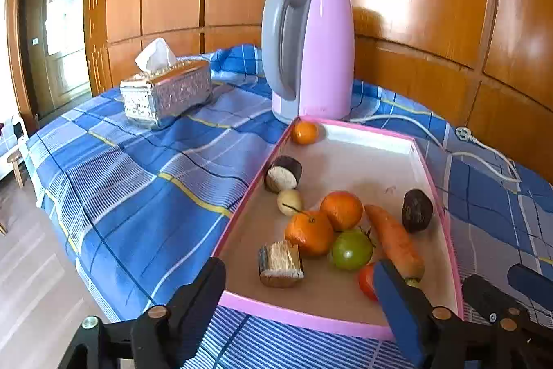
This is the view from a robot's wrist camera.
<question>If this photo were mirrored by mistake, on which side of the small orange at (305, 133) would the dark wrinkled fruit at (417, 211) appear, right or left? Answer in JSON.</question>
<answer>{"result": "left"}</answer>
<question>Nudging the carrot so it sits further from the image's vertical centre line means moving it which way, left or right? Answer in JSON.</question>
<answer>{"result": "right"}</answer>
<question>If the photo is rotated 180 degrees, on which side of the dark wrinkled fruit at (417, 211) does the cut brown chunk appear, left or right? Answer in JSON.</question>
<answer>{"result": "right"}</answer>
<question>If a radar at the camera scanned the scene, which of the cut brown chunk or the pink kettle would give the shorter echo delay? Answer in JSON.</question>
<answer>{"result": "the cut brown chunk"}</answer>
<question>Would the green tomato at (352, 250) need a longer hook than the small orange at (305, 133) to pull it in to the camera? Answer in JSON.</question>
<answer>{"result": "no"}</answer>
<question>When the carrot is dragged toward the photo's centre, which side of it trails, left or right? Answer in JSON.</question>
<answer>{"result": "right"}</answer>
